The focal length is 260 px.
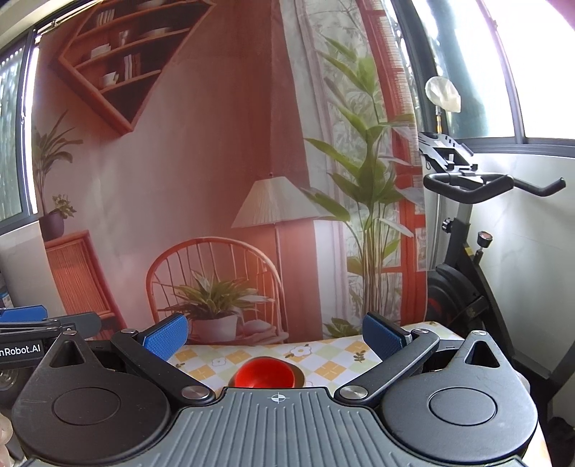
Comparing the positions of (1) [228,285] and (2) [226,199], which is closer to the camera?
(2) [226,199]

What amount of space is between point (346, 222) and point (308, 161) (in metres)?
0.215

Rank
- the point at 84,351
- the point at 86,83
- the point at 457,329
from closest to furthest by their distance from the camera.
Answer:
the point at 84,351 < the point at 86,83 < the point at 457,329

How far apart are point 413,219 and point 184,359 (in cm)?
84.1

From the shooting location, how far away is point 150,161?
65.8 centimetres

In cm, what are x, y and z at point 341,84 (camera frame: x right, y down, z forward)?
(20.0, -49.7, 67.2)

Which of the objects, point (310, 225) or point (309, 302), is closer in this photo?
point (310, 225)

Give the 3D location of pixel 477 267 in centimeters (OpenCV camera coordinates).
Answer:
(68.5, 5.7, 71.7)

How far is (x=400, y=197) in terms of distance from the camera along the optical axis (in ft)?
2.559

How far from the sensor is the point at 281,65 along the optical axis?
0.637m

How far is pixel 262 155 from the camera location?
0.696 meters

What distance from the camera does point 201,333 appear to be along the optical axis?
32.21 inches

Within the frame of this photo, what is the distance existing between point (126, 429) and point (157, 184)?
736mm

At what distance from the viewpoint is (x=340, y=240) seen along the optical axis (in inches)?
31.28

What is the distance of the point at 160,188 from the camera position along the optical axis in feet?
2.234

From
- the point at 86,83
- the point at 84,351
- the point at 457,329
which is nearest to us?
the point at 84,351

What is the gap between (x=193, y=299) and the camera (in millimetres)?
782

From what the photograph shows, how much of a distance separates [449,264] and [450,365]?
0.996 m

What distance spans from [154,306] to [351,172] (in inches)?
28.72

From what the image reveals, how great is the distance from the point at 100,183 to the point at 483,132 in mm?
1679

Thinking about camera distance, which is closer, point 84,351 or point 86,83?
point 84,351

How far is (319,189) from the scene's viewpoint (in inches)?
29.26

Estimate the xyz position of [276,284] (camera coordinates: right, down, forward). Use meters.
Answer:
(0.006, 0.102, 0.805)
